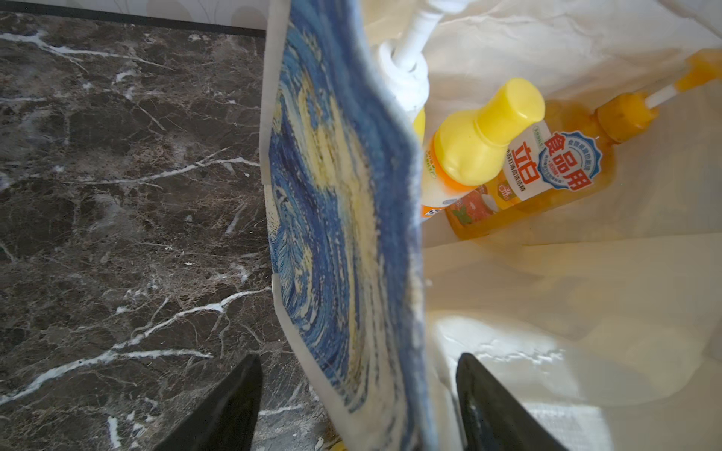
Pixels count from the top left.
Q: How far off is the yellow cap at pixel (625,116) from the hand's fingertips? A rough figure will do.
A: 28 centimetres
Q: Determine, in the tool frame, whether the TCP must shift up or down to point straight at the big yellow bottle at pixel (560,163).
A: up
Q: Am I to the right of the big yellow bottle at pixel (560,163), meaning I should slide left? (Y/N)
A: N
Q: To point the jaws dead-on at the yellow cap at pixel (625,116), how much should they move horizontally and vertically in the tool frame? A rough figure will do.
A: right: 22 centimetres and up: 7 centimetres
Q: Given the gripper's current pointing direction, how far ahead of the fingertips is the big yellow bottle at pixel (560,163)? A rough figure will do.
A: 17 centimetres
